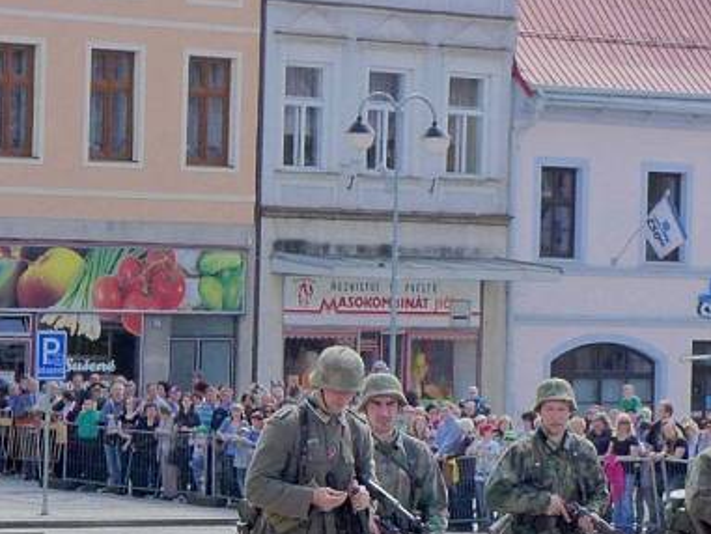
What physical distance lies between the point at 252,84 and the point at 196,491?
12.2 m

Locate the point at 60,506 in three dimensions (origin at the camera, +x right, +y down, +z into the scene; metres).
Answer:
(-3.43, 2.79, 36.55)

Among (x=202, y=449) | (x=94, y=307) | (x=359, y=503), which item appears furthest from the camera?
(x=94, y=307)

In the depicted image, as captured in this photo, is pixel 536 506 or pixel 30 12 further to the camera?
pixel 30 12

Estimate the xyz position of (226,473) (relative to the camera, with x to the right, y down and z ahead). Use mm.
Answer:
(-1580, 2532, 38438)

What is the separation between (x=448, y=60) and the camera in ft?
170

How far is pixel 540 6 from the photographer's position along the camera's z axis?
55.7 m

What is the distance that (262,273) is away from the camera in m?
49.4

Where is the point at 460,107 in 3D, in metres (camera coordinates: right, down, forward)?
(1.74, -2.66, 52.17)

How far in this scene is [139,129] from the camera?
159 feet

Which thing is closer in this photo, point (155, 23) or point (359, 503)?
point (359, 503)

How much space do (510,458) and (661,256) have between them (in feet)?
125

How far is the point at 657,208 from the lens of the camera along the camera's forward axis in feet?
177

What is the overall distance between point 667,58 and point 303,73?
8.26 m

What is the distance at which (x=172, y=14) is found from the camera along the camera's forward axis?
48890 millimetres

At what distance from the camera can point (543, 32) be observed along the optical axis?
55.0m

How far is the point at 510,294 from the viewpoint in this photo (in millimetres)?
51696

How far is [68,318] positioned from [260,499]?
33.1 meters

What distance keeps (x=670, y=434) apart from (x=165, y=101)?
53.9 ft

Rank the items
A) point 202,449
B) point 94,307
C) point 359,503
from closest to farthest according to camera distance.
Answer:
1. point 359,503
2. point 202,449
3. point 94,307

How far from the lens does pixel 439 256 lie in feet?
168

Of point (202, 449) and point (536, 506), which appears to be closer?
point (536, 506)

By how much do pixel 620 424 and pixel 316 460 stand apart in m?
20.8
